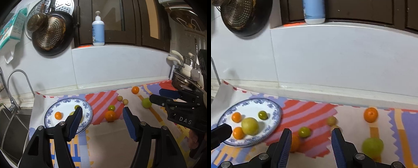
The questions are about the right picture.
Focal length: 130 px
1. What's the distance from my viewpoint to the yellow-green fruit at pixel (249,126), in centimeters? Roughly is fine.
29 centimeters
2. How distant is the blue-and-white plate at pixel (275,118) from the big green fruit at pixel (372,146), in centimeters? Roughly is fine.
27 centimeters
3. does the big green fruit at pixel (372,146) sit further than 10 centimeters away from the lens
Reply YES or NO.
YES
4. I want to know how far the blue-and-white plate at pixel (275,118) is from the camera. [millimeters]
356 millimeters
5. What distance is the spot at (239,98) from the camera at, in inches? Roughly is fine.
18 inches
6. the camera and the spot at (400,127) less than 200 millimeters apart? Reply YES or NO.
NO
